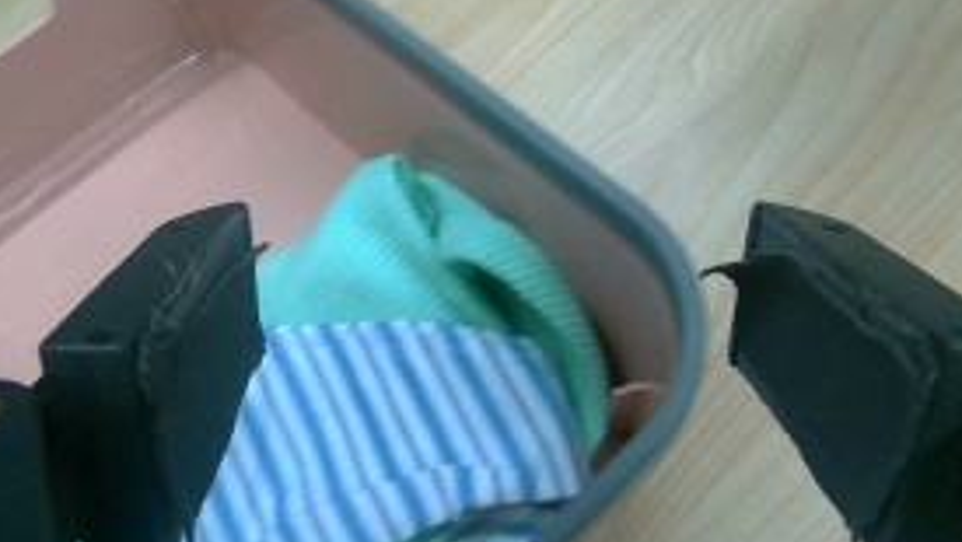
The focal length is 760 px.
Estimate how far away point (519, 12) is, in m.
0.32
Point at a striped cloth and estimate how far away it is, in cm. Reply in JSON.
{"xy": [404, 459], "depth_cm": 20.6}
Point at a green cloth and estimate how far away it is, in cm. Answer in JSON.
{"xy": [411, 257], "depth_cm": 22.2}
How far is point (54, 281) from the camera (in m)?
0.29
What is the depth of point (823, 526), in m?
0.21
